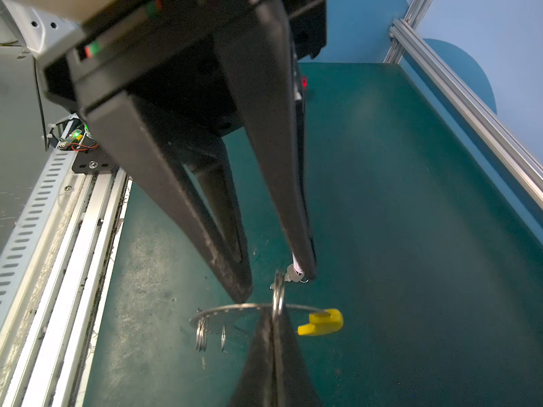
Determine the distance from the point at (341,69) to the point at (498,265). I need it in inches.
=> 21.3 in
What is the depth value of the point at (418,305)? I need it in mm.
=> 339 mm
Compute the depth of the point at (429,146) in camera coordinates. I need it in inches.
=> 20.0 in
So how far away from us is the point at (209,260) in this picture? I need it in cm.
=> 9.9 cm
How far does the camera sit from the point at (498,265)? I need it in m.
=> 0.383 m
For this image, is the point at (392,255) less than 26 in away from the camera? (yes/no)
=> yes
